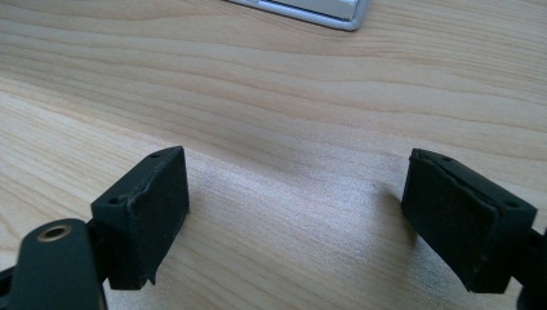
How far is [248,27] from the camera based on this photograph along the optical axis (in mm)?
145

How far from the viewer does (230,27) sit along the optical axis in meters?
0.145

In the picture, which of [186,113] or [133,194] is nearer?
[133,194]

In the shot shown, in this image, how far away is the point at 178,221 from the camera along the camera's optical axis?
0.085 meters

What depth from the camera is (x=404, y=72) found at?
5.18 inches

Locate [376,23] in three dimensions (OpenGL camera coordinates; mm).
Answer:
(54, 69, -147)

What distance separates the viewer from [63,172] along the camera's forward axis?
0.356ft

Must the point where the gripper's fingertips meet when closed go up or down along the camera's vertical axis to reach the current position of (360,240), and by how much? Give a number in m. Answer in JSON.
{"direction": "down", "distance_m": 0.023}

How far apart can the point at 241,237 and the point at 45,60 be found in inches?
5.11

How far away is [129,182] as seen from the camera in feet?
0.223

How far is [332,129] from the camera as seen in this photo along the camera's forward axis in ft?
0.384

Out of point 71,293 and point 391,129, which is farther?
point 391,129

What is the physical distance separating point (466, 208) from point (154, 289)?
0.092 metres

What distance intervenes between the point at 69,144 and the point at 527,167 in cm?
18.4

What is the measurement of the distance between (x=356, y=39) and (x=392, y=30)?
0.021 m

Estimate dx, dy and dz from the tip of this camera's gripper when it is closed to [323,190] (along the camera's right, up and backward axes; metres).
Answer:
(0.010, -0.007, 0.007)

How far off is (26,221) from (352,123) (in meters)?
0.129

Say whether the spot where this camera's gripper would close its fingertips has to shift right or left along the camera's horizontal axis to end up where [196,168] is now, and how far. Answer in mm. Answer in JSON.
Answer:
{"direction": "left", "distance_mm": 39}

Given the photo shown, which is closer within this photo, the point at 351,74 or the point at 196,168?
the point at 196,168

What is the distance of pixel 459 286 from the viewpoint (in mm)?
90

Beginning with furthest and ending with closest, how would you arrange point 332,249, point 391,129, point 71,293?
point 391,129 → point 332,249 → point 71,293

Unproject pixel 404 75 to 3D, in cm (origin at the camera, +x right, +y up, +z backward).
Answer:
(6.2, 3.7, -13.1)

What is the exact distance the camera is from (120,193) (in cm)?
6.4

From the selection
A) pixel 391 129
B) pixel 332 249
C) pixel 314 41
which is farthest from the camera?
pixel 314 41

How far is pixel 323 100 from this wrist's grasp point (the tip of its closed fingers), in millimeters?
35

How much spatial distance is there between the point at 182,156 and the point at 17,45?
12.4 cm

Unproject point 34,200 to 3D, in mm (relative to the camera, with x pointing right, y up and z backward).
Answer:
(-89, -17, -103)
